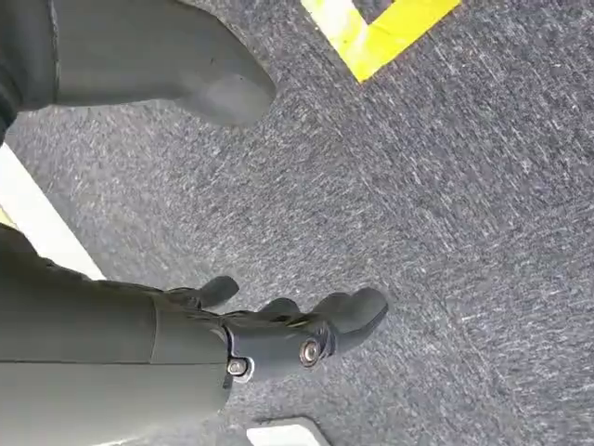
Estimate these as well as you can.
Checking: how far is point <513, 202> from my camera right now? 583 millimeters.
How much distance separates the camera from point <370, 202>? 686 millimeters.
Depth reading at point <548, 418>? 701 millimeters.
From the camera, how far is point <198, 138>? 792 millimeters.
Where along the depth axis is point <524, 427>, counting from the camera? 730 millimeters.
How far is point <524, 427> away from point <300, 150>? 637 millimeters.
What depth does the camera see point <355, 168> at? 673 millimeters.
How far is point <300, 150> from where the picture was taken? 704 millimeters.
